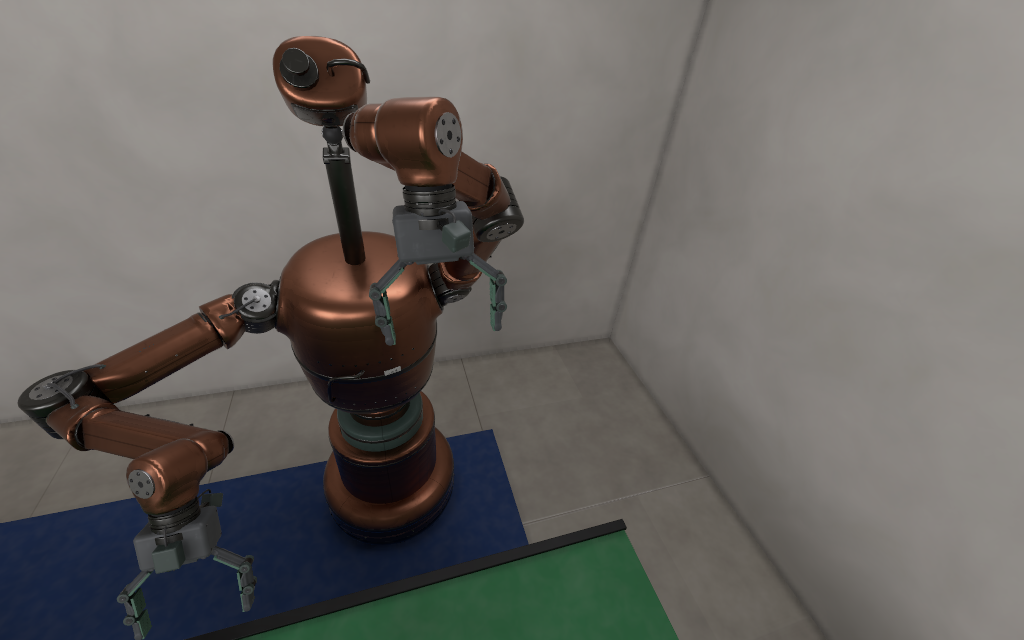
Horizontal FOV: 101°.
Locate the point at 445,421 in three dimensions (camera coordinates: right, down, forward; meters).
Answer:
(-0.340, 0.519, 2.166)

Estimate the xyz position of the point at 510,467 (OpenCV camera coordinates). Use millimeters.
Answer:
(-7, 692, 1988)

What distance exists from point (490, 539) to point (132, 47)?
209.0 cm

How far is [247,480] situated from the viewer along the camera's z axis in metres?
1.822

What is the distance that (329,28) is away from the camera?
56.36 inches

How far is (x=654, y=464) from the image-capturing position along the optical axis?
6.776ft

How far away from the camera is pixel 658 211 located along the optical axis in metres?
2.178

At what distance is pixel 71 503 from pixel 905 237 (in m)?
3.053

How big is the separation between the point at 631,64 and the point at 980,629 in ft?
6.995

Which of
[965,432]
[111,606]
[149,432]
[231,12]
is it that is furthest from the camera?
[111,606]

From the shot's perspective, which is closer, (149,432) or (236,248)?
(149,432)

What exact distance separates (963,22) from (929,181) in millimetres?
360

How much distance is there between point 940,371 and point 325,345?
1.598 meters

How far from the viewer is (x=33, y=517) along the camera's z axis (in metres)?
1.635

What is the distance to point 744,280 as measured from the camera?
170.7cm

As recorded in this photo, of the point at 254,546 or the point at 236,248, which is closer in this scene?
the point at 254,546

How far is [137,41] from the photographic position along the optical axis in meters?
1.317

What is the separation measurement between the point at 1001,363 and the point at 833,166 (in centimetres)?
68.4

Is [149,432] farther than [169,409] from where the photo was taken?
No

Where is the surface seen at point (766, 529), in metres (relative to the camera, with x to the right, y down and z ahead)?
(1.048, 0.863, 1.745)

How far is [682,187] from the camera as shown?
6.523 feet

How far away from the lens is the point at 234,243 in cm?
176.6

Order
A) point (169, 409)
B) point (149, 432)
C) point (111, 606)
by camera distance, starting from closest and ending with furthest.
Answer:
1. point (149, 432)
2. point (111, 606)
3. point (169, 409)
